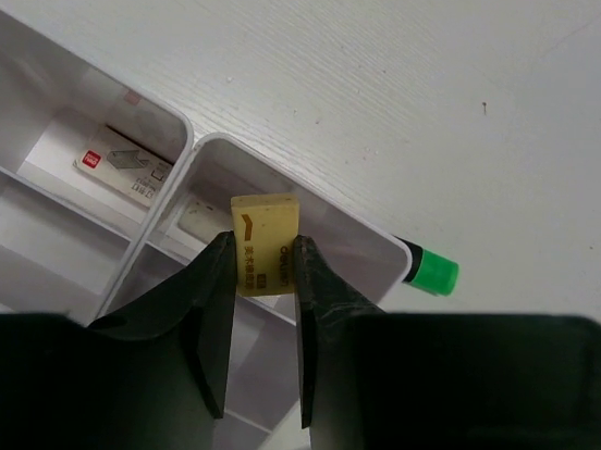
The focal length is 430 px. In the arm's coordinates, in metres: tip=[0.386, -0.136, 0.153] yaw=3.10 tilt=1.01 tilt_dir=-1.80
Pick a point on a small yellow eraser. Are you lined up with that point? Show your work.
Small yellow eraser: pixel (265, 219)
Where the gripper would land if lowered straight down: (266, 244)
Offset right in the picture ≈ -0.003 m
Offset up in the picture ≈ 0.008 m
Picture right, in the arm's axes = (cos(yaw), sin(yaw)) = (cos(3.10), sin(3.10)) = (-0.999, 0.042)
Picture up, in the arm's axes = (-sin(yaw), cos(yaw)) = (-0.042, -0.999)
Move = offset right * picture right + offset up * picture up = -0.003 * (-0.999, 0.042) + 0.008 * (-0.042, -0.999) = (0.003, -0.008) m
Goal = tip + move = (0.386, -0.136) + (0.003, -0.008) = (0.389, -0.144) m
Length of the move = sqrt(0.003^2 + (-0.008)^2) = 0.009 m
Lined up (within 0.02 m)? 0.009 < 0.02, so yes
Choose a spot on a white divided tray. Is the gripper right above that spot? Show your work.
White divided tray: pixel (350, 226)
Where the gripper would land if lowered straight down: (266, 244)
Offset right in the picture ≈ 0.038 m
Offset up in the picture ≈ 0.007 m
Picture right, in the arm's axes = (cos(yaw), sin(yaw)) = (cos(3.10), sin(3.10)) = (-0.999, 0.042)
Picture up, in the arm's axes = (-sin(yaw), cos(yaw)) = (-0.042, -0.999)
Move = offset right * picture right + offset up * picture up = 0.038 * (-0.999, 0.042) + 0.007 * (-0.042, -0.999) = (-0.038, -0.005) m
Goal = tip + move = (0.386, -0.136) + (-0.038, -0.005) = (0.348, -0.141) m
Length of the move = sqrt((-0.038)^2 + (-0.005)^2) = 0.038 m
Lined up (within 0.02 m)? 0.038 >= 0.02, so no
